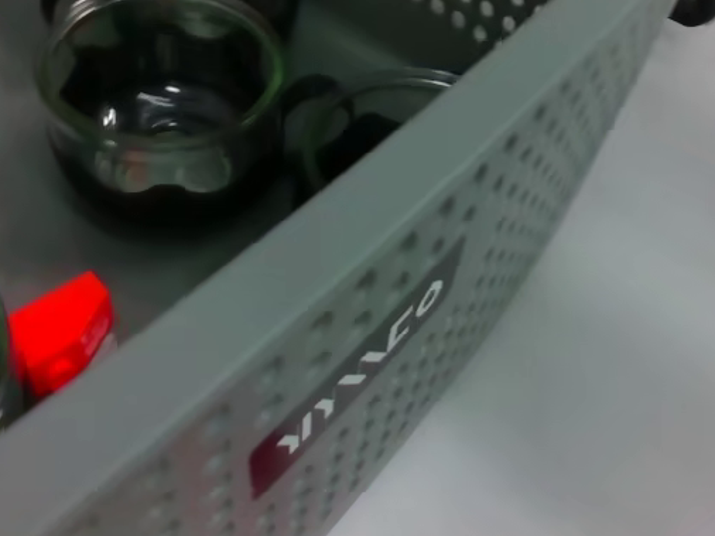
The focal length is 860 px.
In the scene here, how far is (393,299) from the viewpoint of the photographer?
0.465 feet

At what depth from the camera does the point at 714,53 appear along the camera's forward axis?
384mm

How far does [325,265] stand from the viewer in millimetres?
95

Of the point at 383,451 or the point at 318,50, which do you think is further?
the point at 318,50

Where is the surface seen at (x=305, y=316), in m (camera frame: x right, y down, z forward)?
(-0.006, 0.005, 0.092)

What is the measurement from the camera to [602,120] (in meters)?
0.23

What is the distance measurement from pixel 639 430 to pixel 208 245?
149 millimetres

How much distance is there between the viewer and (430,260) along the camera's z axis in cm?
14.7

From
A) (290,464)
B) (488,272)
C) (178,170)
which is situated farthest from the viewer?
(178,170)

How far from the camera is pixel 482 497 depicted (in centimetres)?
24.7

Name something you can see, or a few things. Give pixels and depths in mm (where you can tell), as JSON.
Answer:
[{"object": "red block", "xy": [62, 333], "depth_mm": 240}, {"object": "glass teacup", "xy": [161, 98]}]

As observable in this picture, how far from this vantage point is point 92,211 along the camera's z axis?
28.9 cm

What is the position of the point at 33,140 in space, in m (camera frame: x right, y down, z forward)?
(-0.113, -0.044, 0.305)

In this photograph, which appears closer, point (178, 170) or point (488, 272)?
point (488, 272)

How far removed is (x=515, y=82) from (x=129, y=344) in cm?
6.3

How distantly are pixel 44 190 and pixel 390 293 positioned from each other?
0.19 metres

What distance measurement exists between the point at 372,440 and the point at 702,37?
285mm

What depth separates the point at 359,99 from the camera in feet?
0.91
